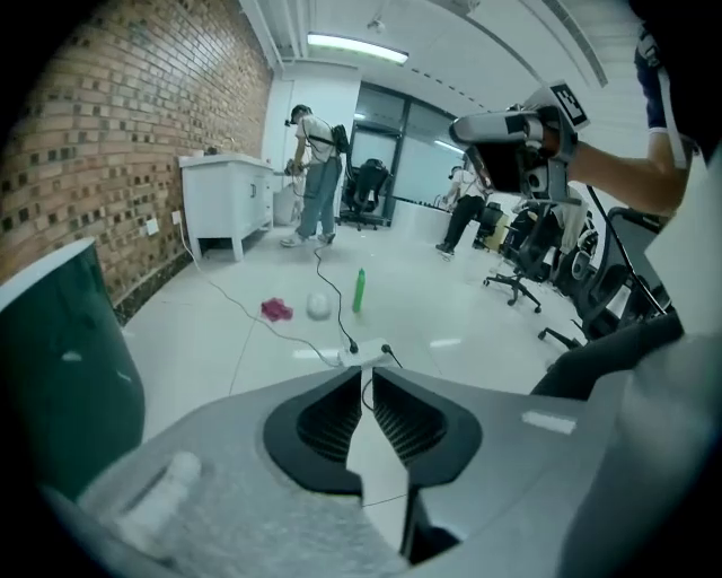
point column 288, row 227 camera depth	2.24 m
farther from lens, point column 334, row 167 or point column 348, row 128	point column 348, row 128
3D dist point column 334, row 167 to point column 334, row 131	0.35 m
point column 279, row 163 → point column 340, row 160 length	1.72 m
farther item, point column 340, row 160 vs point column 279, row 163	point column 279, row 163
